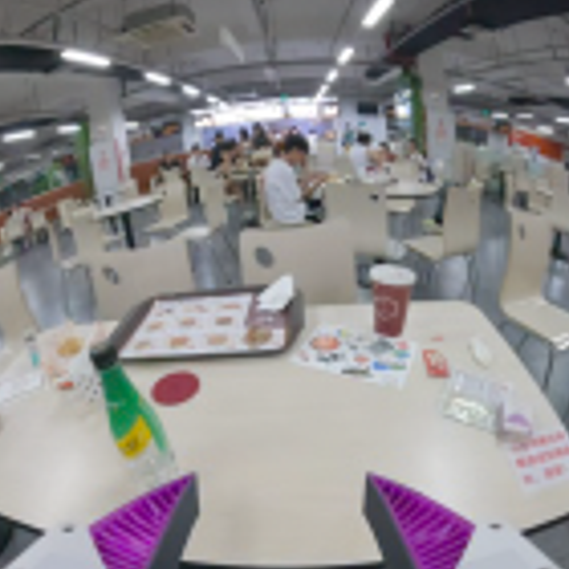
Query: Which one is more distant from the lens: the spot at pixel (274, 294) or the spot at pixel (79, 193)?
Result: the spot at pixel (79, 193)
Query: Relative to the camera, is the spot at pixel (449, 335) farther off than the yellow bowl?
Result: can't see any yellow bowl
Query: Where in the image can you see a small red disc?
Result: (176, 388)
Query: Checking: how far is the person located at (286, 184) from my camera right now in m? Roughly is fine.
Result: roughly 2.6 m
Query: I'd like the distance from the camera to the spot at pixel (2, 254). (Unit: m) Roughly is fine.
Result: roughly 4.7 m
